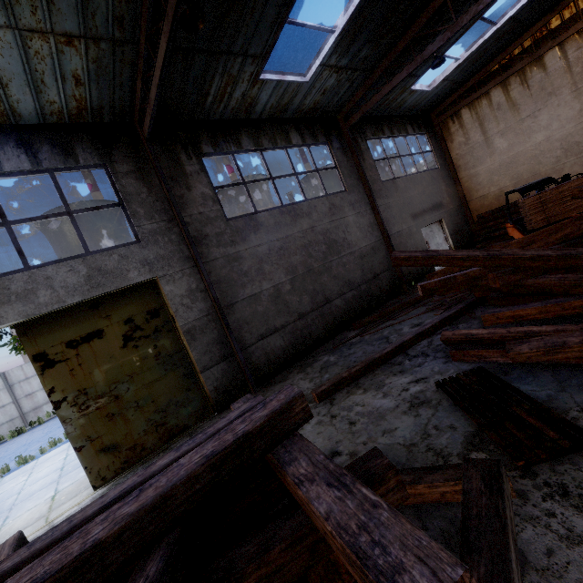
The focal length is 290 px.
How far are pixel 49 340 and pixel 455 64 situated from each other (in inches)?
692

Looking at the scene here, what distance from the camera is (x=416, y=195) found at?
47.5ft

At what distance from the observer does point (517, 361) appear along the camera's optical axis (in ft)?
14.7

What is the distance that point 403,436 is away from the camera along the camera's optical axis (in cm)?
412

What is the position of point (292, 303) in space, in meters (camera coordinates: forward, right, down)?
(9.41, 0.04, 0.40)

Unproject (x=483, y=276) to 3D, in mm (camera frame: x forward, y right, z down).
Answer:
(6086, 4003, -314)

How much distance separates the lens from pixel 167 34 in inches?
197

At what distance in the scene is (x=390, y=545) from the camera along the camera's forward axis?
108cm

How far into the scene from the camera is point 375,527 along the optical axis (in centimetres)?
117

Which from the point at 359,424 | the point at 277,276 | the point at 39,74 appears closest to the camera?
the point at 359,424

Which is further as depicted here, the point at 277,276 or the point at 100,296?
the point at 277,276

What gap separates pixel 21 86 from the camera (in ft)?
18.4

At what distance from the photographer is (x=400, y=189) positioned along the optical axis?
1378 centimetres

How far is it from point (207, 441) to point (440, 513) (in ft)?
8.27

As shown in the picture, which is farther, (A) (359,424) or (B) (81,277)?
(B) (81,277)

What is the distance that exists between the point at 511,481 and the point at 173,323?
278 inches

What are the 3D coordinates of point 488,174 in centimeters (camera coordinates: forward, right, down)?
(1566, 1059, -629)

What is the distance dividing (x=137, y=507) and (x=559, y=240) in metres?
8.00

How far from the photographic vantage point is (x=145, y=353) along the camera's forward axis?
23.3 feet

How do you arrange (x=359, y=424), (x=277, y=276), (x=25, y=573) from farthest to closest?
(x=277, y=276) > (x=359, y=424) > (x=25, y=573)

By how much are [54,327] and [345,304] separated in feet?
27.4

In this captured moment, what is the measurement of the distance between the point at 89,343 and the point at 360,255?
917 centimetres

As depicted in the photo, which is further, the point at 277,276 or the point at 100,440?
the point at 277,276
